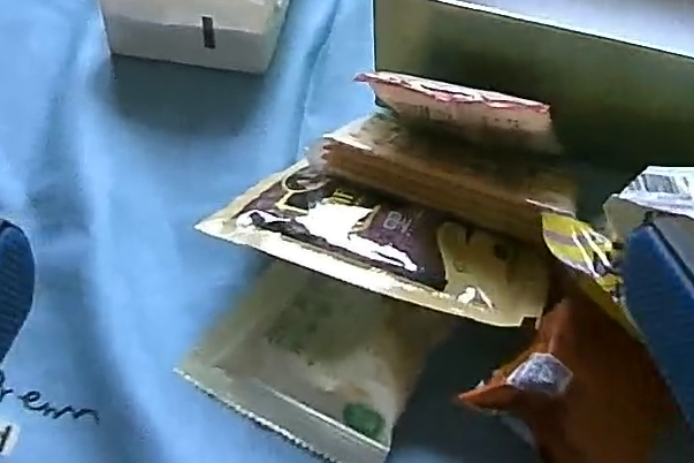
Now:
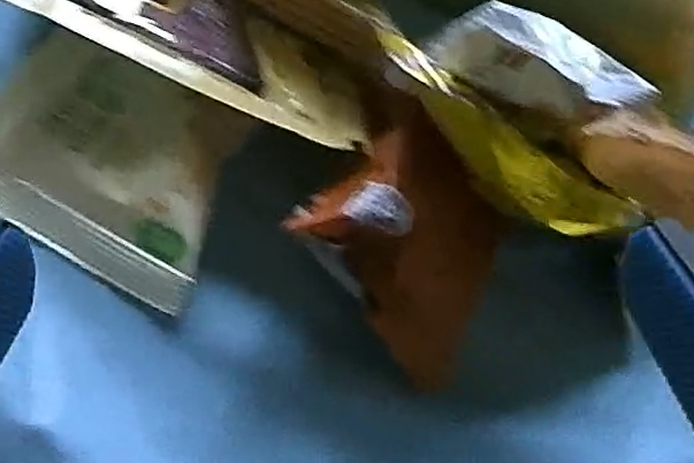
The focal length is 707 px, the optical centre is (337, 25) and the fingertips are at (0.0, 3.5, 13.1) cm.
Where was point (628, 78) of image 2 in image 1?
out of view
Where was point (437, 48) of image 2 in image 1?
[607, 220]
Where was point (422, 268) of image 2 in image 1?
[591, 425]
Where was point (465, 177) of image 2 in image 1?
[627, 338]
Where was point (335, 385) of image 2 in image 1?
out of view
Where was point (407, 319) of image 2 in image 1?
out of view
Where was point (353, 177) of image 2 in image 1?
[525, 350]
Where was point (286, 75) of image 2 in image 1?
[470, 269]
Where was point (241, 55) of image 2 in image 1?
[428, 259]
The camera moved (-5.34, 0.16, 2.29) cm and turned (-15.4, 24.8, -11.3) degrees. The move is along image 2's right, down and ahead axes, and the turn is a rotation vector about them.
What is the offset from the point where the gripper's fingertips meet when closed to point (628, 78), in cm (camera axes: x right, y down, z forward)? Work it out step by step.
Match in image 1: out of view, so can't triangulate
Estimated depth ≈ 21.6 cm
Right of the camera ≈ 9.5 cm
Down from the camera ≈ 1.7 cm
From the fingertips = (right, down, depth) - fingertips = (9.5, 1.7, 21.6) - (0.0, 3.5, 13.1) = (9.5, -1.8, 8.5) cm
Between the fingers? no
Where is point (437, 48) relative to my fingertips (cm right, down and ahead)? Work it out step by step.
Match in image 1: (607, 220)
Lens distortion: too large to triangulate
Estimated depth ≈ 21.8 cm
Right of the camera = (x - centre x) * depth / focal length = (437 - 337) * 21.8 / 707 = 3.1 cm
Down from the camera = (y - centre y) * depth / focal length = (48 - 25) * 21.8 / 707 = 0.7 cm
From the fingertips = (right, down, depth) - fingertips = (3.1, 0.7, 21.8) - (0.0, 3.5, 13.1) = (3.1, -2.8, 8.7) cm
Between the fingers? no
